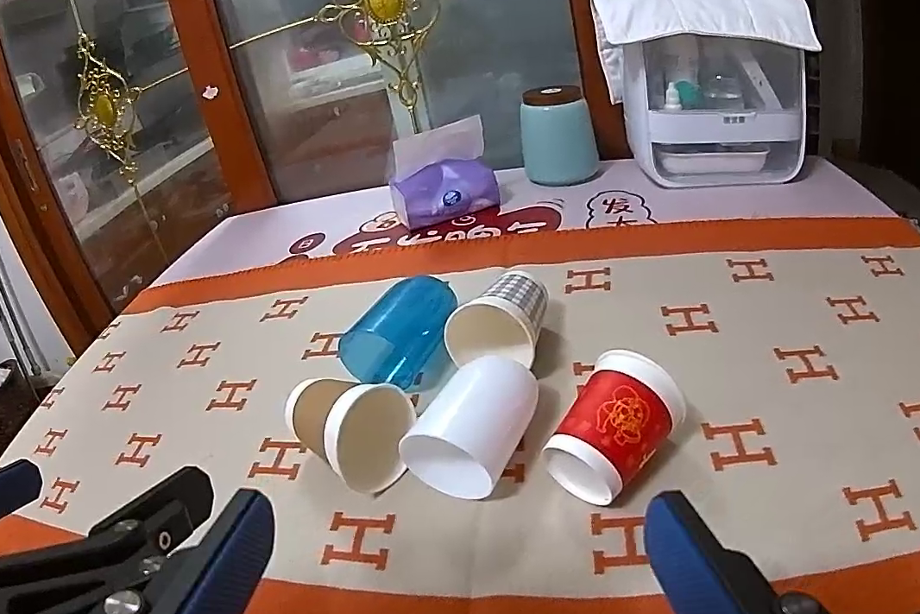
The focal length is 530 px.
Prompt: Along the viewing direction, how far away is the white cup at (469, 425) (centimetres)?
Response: Around 31.5 centimetres

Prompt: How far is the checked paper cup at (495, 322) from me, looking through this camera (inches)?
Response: Around 15.6 inches

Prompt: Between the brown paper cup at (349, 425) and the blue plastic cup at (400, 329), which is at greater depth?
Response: The blue plastic cup

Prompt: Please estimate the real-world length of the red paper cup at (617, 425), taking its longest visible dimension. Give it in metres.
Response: Around 0.096 metres

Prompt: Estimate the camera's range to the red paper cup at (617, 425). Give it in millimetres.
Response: Around 289 millimetres

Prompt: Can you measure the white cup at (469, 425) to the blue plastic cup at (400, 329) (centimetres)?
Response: Around 12.8 centimetres

